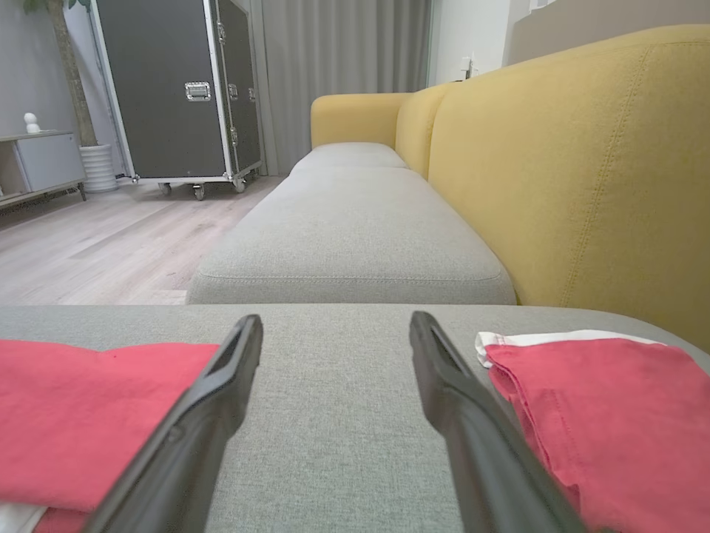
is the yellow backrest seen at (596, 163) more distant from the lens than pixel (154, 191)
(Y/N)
N
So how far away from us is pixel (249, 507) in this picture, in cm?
17.9
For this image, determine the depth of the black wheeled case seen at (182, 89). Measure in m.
2.312
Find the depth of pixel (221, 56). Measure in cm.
234.4
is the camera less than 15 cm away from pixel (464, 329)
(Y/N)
N
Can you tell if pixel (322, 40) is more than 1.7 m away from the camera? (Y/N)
Y
